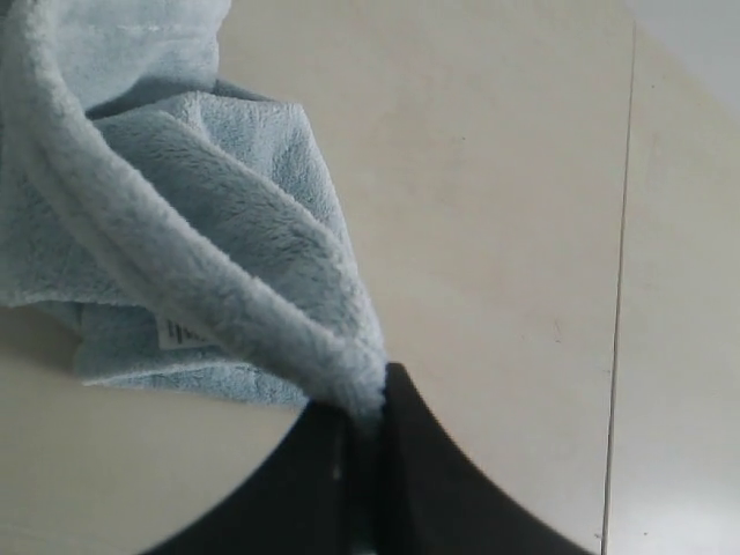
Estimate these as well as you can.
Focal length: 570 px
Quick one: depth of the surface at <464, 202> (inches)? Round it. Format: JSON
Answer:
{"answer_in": 16}
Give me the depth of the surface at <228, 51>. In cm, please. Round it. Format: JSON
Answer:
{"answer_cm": 33}
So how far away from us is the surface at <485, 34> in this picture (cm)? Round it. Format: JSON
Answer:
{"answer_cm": 47}
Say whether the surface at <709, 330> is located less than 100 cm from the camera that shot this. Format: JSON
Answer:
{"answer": true}
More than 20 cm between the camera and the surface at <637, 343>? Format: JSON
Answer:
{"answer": true}
